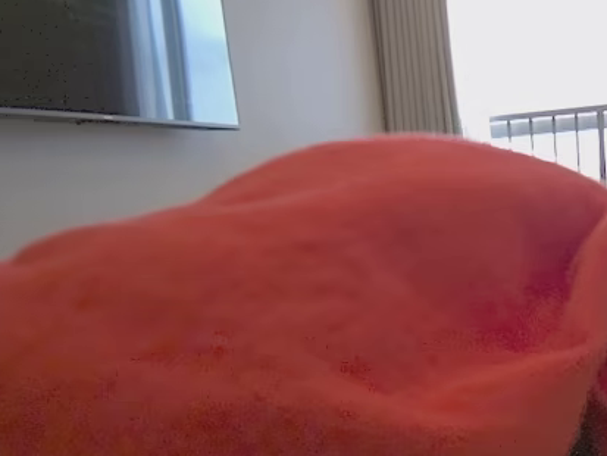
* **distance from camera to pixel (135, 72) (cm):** 216.5
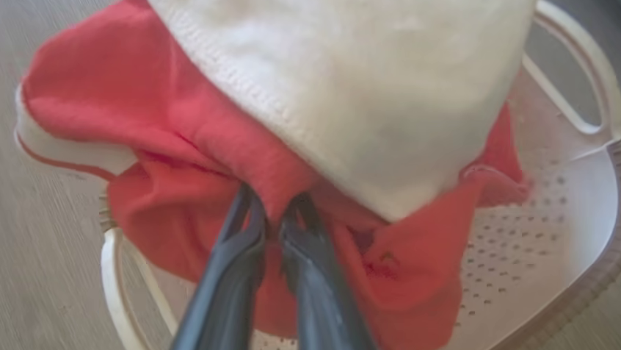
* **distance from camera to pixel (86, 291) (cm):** 37.9
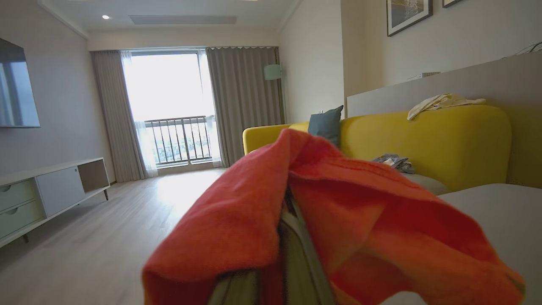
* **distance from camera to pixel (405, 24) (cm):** 165.2
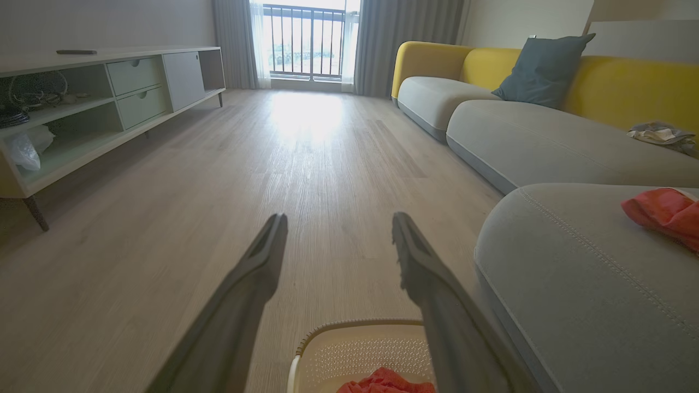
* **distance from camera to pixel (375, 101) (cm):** 309.4
